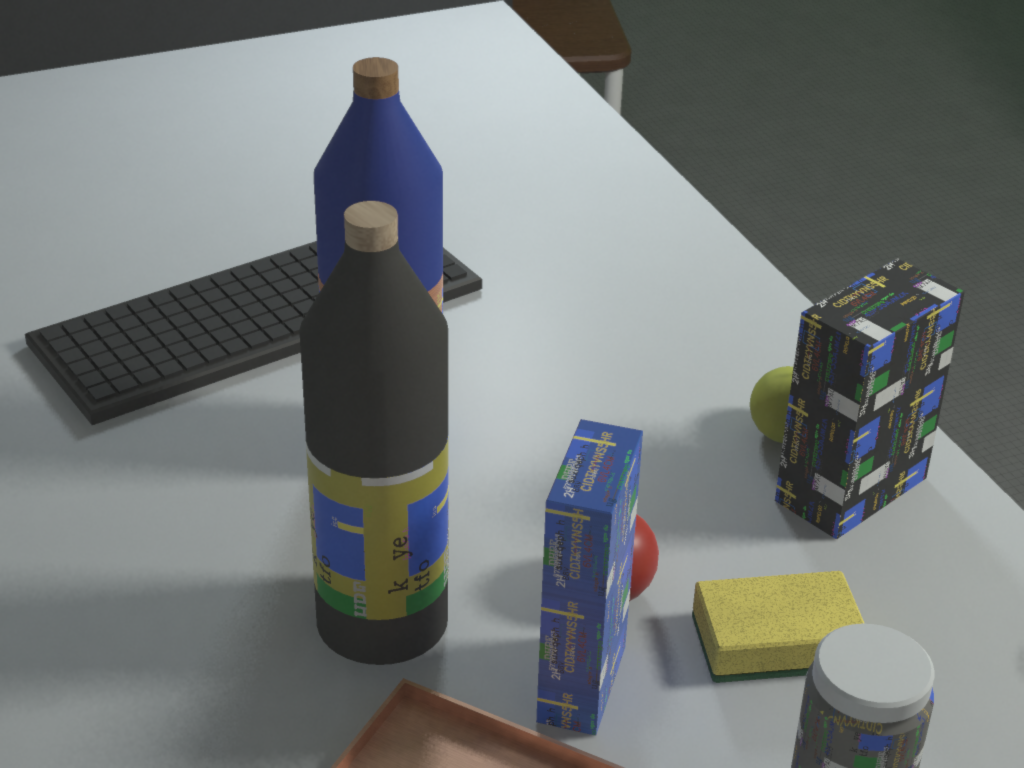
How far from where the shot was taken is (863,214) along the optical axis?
333.1 cm

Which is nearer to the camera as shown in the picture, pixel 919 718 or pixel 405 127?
pixel 919 718

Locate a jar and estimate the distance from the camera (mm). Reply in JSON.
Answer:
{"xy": [865, 701], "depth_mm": 920}

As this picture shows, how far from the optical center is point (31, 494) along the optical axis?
126.8cm

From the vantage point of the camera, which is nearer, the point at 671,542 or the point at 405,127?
the point at 405,127

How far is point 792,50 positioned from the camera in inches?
154.38

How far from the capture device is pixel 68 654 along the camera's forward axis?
113.7 centimetres

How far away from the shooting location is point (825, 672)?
936mm

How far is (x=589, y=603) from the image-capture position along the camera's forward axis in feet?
3.370

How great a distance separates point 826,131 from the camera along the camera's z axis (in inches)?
141.95

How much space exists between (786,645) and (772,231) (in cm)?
222.4

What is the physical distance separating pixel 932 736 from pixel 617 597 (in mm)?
220

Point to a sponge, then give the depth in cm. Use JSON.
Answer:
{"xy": [769, 622], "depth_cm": 113.1}

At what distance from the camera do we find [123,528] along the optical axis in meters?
1.240

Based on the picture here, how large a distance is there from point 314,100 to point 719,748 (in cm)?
93.5

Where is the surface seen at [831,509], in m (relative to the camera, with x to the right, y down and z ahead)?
(0.226, 0.089, 1.237)

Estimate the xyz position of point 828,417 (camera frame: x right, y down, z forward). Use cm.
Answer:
(21.8, 2.3, 120.4)

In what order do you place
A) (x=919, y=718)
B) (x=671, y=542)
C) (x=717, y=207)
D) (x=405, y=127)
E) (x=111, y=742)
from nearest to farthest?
(x=919, y=718), (x=111, y=742), (x=405, y=127), (x=671, y=542), (x=717, y=207)

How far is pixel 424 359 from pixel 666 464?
0.353 m
